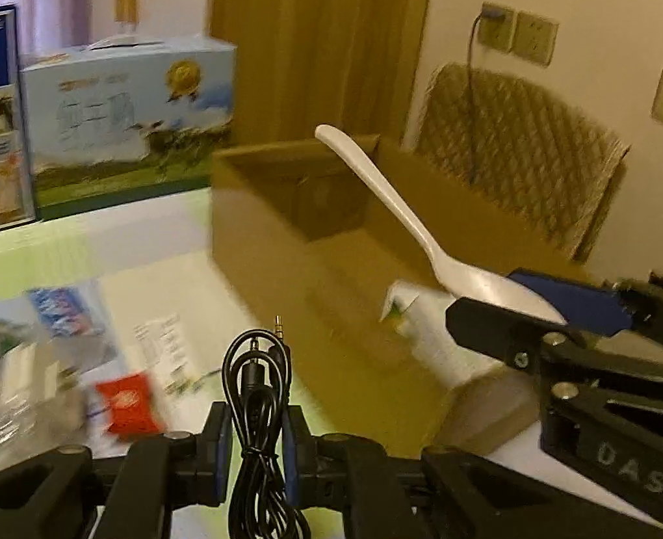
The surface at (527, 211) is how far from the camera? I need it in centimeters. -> It's 81.7 cm away.
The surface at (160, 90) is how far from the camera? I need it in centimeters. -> It's 54.2 cm away.
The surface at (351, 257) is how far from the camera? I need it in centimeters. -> It's 57.5 cm away.
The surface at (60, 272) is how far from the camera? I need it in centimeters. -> It's 46.1 cm away.
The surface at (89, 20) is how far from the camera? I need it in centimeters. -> It's 116.5 cm away.
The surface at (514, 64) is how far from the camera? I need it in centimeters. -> It's 82.9 cm away.
